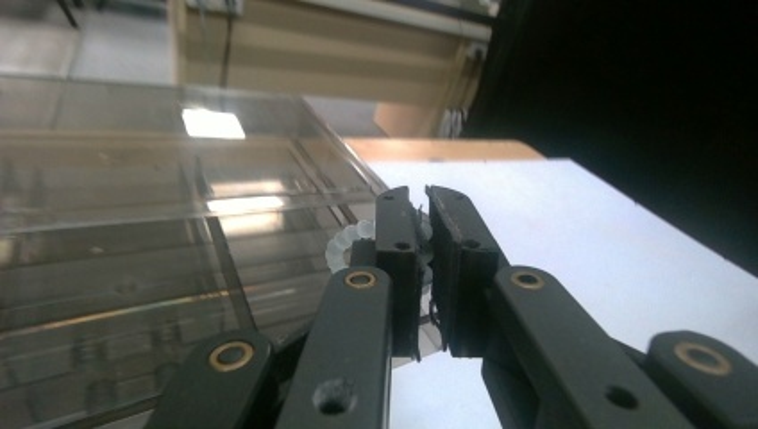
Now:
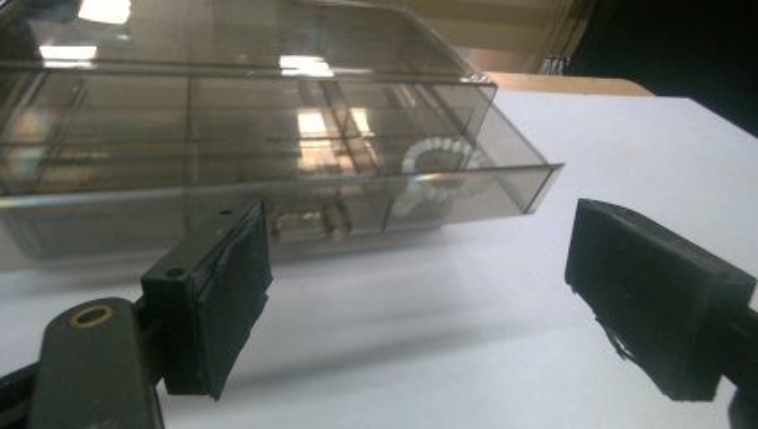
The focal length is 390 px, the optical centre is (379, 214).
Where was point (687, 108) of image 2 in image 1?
[570, 169]
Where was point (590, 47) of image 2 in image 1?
[483, 103]
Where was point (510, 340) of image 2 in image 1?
out of view
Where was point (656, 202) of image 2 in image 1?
[559, 274]
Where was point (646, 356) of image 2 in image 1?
on the gripper
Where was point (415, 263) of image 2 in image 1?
hidden
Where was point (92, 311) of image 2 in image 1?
on the gripper
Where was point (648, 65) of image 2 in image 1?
[531, 120]
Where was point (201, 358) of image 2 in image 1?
on the gripper
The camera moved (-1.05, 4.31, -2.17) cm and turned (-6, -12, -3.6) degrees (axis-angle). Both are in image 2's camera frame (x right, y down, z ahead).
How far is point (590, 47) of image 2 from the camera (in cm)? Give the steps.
Same point in image 1: (483, 103)
Lens distortion: small
Corrected for the turn = (483, 103) rotated by (6, 12, 3.6) degrees = (593, 56)
Shift in y = 56 - 47 = 9 px, too small to triangulate
Estimated depth: about 131.5 cm
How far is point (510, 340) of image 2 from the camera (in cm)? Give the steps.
Same point in image 1: out of view, so can't triangulate
Estimated depth: about 21.5 cm
